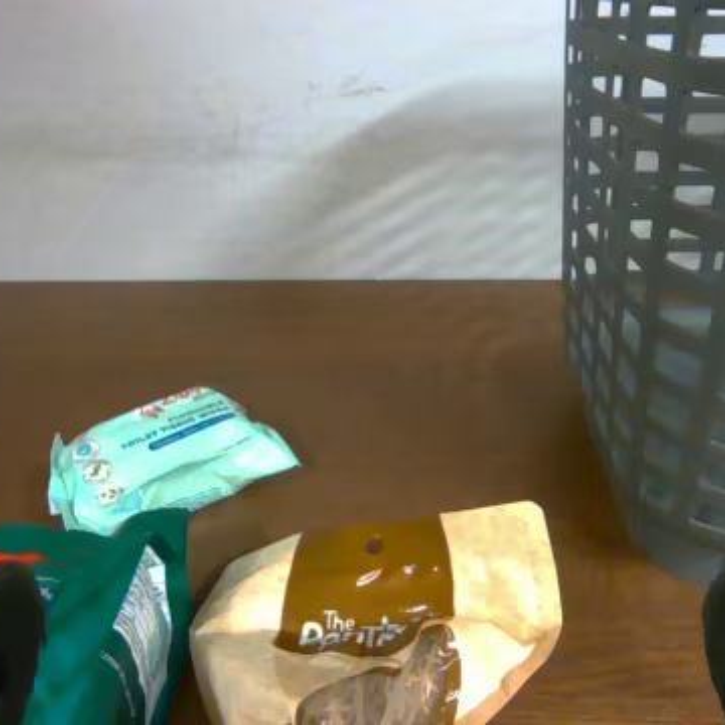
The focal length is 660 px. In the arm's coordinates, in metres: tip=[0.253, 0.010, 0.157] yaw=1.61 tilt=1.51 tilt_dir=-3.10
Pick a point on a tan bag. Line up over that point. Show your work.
Tan bag: pixel (381, 623)
Going straight down, the gripper lands: below the picture
Offset right in the picture: about -0.004 m
Offset up in the picture: about 0.097 m
Picture right, in the arm's axes = (cos(yaw), sin(yaw)) = (cos(1.61), sin(1.61)) = (-0.039, 0.999)
Picture up, in the arm's axes = (-sin(yaw), cos(yaw)) = (-0.999, -0.039)
Move = offset right * picture right + offset up * picture up = -0.004 * (-0.039, 0.999) + 0.097 * (-0.999, -0.039) = (-0.097, -0.008) m
Target = tip + move = (0.253, 0.010) + (-0.097, -0.008) = (0.156, 0.002) m
Distance to move = sqrt((-0.097)^2 + (-0.008)^2) = 0.097 m
Lined up to begin with (within 0.02 m)? 0.097 >= 0.02, so no
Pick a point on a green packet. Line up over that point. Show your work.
Green packet: pixel (176, 454)
Going straight down, the gripper lands: below the picture
Offset right in the picture: about -0.115 m
Offset up in the picture: about 0.209 m
Picture right, in the arm's axes = (cos(yaw), sin(yaw)) = (cos(1.61), sin(1.61)) = (-0.039, 0.999)
Picture up, in the arm's axes = (-sin(yaw), cos(yaw)) = (-0.999, -0.039)
Move = offset right * picture right + offset up * picture up = -0.115 * (-0.039, 0.999) + 0.209 * (-0.999, -0.039) = (-0.204, -0.123) m
Target = tip + move = (0.253, 0.010) + (-0.204, -0.123) = (0.049, -0.113) m
Distance to move = sqrt((-0.204)^2 + (-0.123)^2) = 0.238 m
Lined up to begin with (within 0.02 m)? 0.238 >= 0.02, so no
